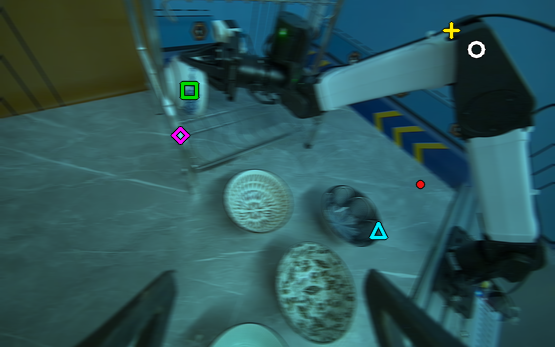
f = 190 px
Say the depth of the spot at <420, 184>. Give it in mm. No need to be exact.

I'd say 547 mm.

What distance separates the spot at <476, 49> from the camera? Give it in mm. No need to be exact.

I'd say 207 mm.

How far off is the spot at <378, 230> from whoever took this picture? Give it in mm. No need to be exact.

Estimated at 349 mm.

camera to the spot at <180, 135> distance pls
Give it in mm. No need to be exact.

Somewhere near 284 mm.

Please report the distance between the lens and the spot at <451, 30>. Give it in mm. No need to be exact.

237 mm, roughly.

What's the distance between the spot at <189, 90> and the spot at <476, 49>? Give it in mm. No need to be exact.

Roughly 389 mm.

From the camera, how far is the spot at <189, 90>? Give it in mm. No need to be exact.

Close to 345 mm.

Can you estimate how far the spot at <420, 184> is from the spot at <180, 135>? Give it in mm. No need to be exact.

That's roughly 619 mm.

